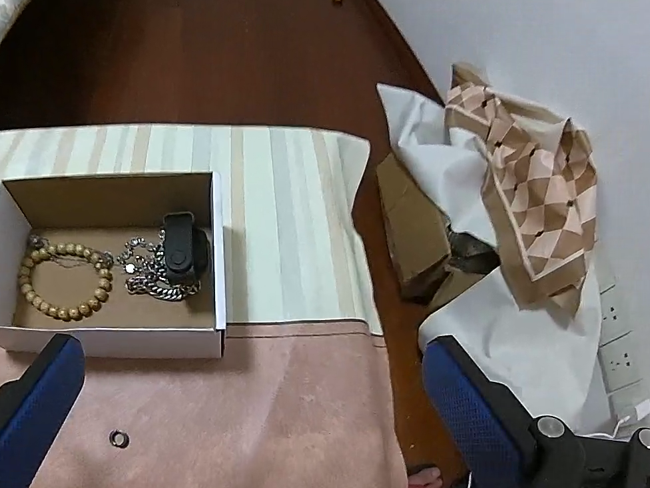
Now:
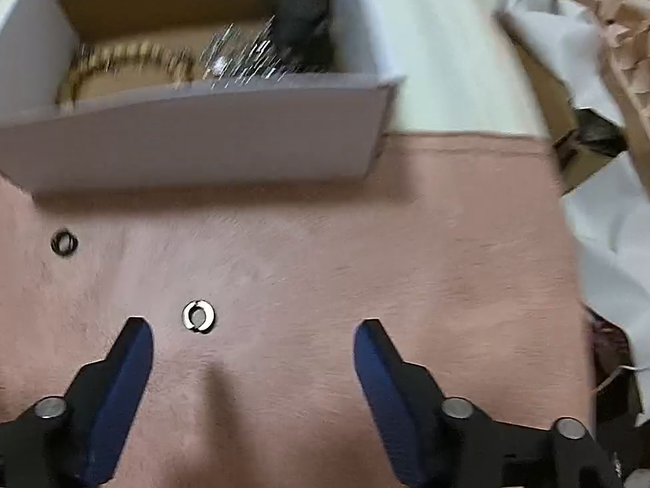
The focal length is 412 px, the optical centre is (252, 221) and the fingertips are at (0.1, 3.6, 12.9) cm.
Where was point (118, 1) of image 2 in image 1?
[61, 211]
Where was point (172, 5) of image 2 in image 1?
[98, 217]
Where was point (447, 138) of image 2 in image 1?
[279, 326]
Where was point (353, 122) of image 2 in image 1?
[204, 341]
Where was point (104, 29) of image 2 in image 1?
[50, 224]
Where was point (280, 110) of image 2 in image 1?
[159, 338]
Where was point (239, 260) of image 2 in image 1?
[141, 406]
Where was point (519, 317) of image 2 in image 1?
[324, 442]
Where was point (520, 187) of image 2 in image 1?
[333, 357]
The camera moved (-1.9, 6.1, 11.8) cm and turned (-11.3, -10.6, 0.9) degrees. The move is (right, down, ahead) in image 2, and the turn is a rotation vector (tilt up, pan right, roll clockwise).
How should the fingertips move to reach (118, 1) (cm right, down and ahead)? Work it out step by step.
In image 1: (61, 211)
Lens distortion: too large to triangulate
Estimated depth ≈ 21.5 cm
Right of the camera ≈ -8.1 cm
Down from the camera ≈ -13.4 cm
From the fingertips = (right, down, depth) - fingertips = (-8.1, -13.4, 21.5) - (0.1, 3.6, 12.9) = (-8.2, -17.0, 8.6) cm
Would closing now pinch that exact spot? no
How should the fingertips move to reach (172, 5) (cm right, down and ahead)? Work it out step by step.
In image 1: (98, 217)
Lens distortion: too large to triangulate
Estimated depth ≈ 22.0 cm
Right of the camera ≈ -4.8 cm
Down from the camera ≈ -13.0 cm
From the fingertips = (right, down, depth) - fingertips = (-4.8, -13.0, 22.0) - (0.1, 3.6, 12.9) = (-4.9, -16.6, 9.1) cm
Would closing now pinch that exact spot? no
